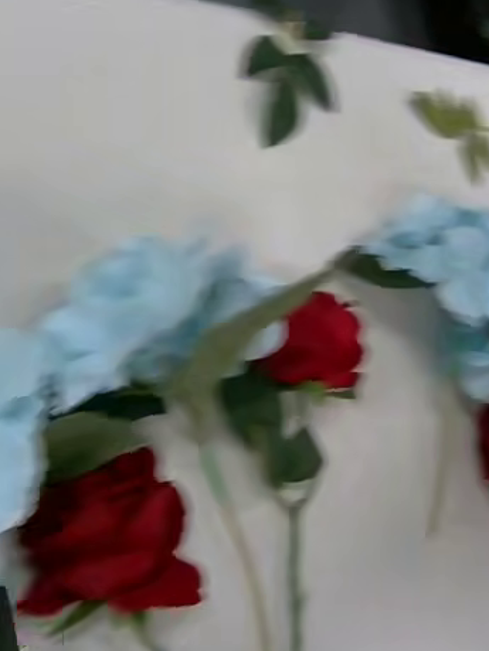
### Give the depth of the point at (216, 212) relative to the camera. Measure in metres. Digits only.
0.409

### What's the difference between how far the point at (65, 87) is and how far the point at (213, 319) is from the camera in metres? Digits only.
0.075

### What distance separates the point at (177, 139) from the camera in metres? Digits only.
0.405

